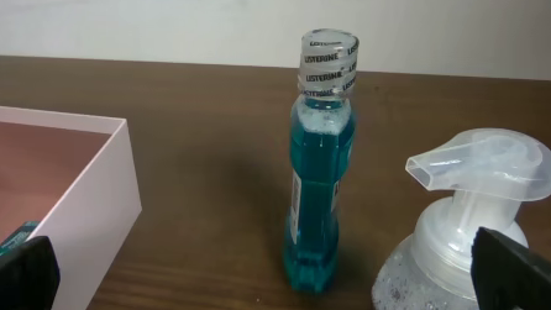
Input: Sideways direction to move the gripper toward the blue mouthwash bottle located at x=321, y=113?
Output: right
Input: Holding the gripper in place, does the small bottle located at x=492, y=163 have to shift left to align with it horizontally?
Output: Yep
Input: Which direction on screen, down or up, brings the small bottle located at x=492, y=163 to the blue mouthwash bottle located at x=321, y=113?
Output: up
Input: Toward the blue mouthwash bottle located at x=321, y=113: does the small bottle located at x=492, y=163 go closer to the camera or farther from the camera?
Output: farther
